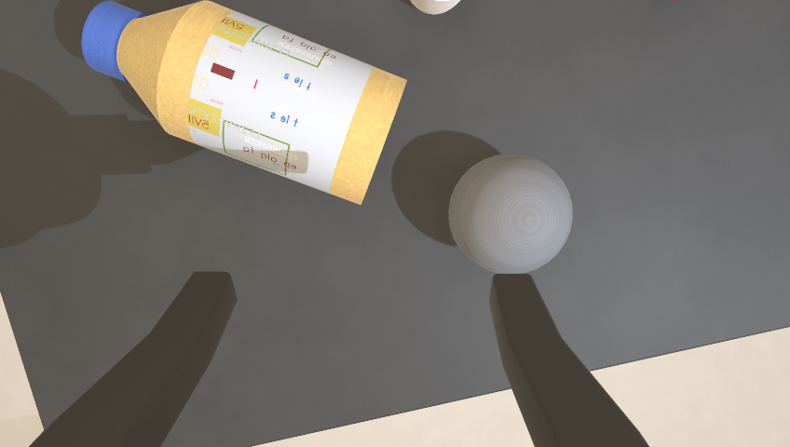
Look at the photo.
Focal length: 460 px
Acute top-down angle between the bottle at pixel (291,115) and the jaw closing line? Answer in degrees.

20°

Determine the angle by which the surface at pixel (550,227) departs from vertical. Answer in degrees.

68°

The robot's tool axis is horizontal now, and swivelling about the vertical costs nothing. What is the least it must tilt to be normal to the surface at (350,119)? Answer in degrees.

86°

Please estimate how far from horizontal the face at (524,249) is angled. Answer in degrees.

25°

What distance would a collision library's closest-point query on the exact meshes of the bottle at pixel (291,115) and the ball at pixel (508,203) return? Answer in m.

0.039 m

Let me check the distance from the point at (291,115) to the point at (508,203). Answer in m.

0.094 m

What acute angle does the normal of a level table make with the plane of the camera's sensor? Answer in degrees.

83°

